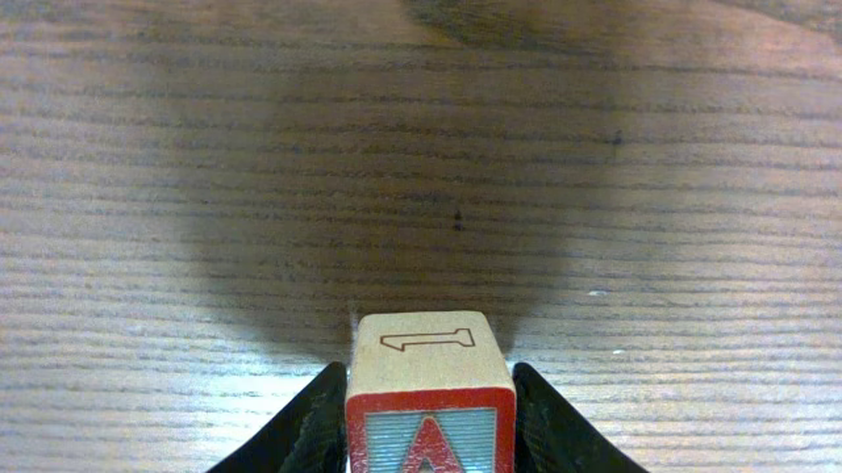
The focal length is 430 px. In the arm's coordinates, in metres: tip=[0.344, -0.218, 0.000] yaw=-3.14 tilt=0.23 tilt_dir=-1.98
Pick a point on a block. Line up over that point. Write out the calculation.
Block: pixel (430, 388)
Going straight down, the gripper lands at: (420, 388)
Error right in the image: about 0.000 m
Error up in the image: about 0.014 m
Image right, in the arm's axes = (cos(yaw), sin(yaw)) = (cos(-3.14), sin(-3.14)) = (-1.000, -0.002)
Image up, in the arm's axes = (-sin(yaw), cos(yaw)) = (0.002, -1.000)
Move = error right * image right + error up * image up = 0.000 * (-1.000, -0.002) + 0.014 * (0.002, -1.000) = (0.000, -0.014) m
Target = tip + move = (0.344, -0.218) + (0.000, -0.014) = (0.344, -0.232) m
Distance to move = sqrt(0.000^2 + (-0.014)^2) = 0.014 m
Already lined up (within 0.02 m)? 0.014 < 0.02, so yes
